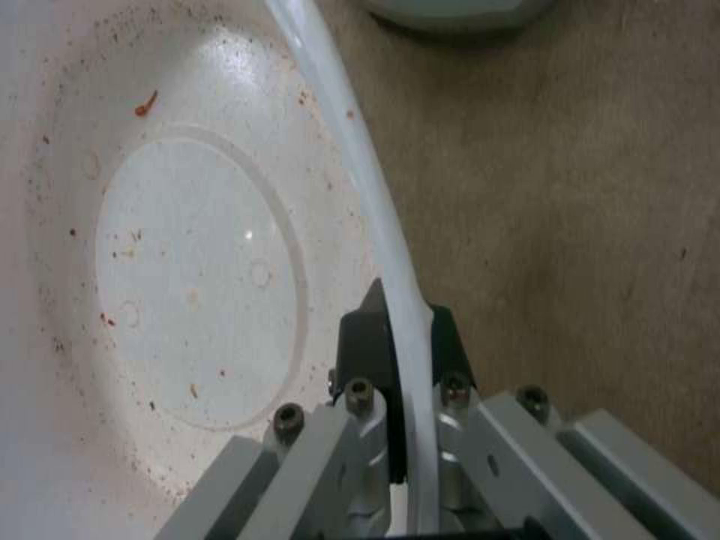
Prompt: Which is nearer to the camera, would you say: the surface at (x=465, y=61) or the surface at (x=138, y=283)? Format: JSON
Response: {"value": "surface at (x=138, y=283)"}

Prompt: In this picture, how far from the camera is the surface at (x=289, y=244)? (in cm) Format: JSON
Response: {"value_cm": 16.0}

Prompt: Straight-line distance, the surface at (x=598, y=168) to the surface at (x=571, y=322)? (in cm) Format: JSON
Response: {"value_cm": 20.4}

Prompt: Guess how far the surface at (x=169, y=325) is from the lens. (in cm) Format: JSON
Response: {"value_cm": 17.7}

